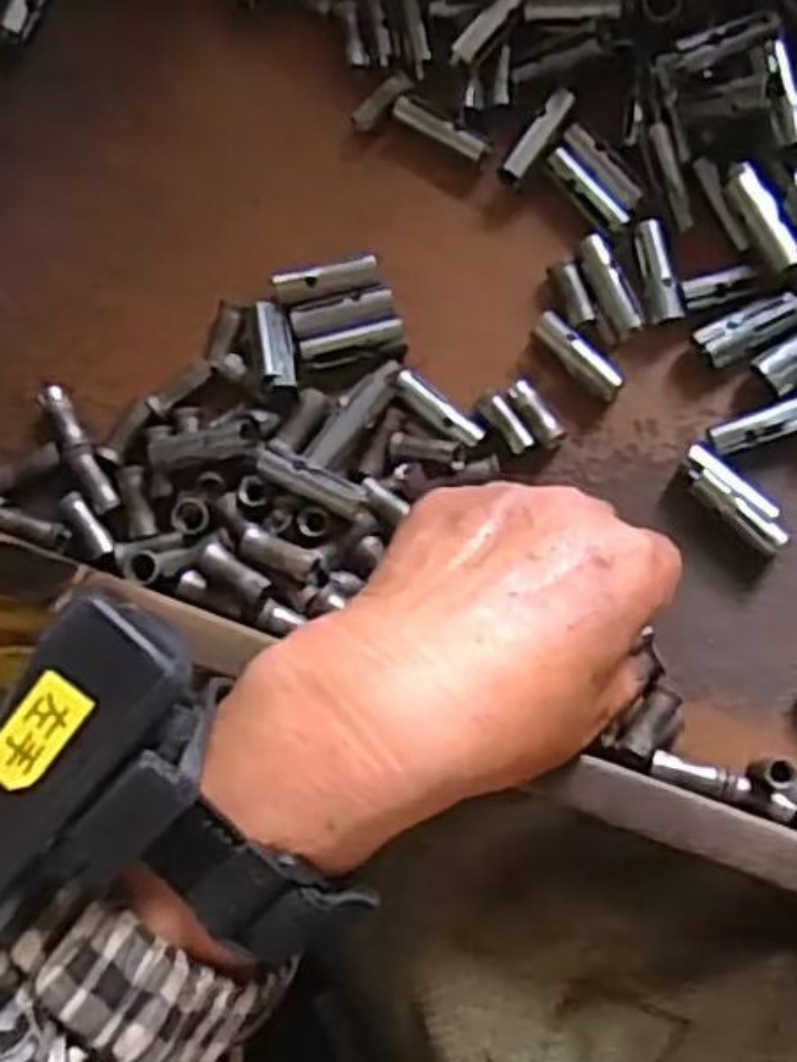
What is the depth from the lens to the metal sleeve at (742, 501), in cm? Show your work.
Edge pixels: (685, 455), (785, 547)
Actual span across the line of sight ~ 4.7 cm
Span in pixels = sqrt((785 - 685)**2 + (547 - 455)**2) = 136 px
Focal length ~ 1060 px
Depth = focal length * actual span / span in pixels = 1060 * 4.7 / 136 = 36.6 cm
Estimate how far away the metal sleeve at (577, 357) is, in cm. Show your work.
Edge pixels: (536, 320), (618, 396)
Actual span across the line of sight ~ 3.9 cm
Span in pixels = sqrt((618 - 536)**2 + (396 - 320)**2) = 112 px
Depth = focal length * actual span / span in pixels = 1060 * 3.9 / 112 = 36.9 cm
